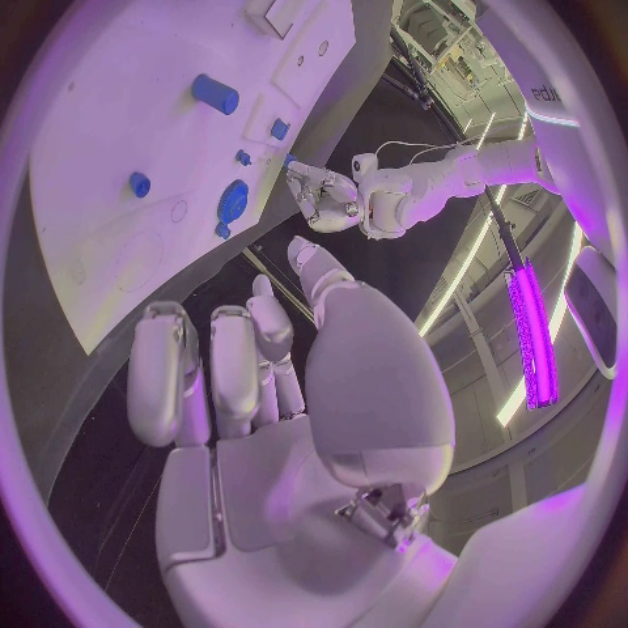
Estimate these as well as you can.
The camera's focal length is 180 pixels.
### Locate a knob with one point.
(233,202)

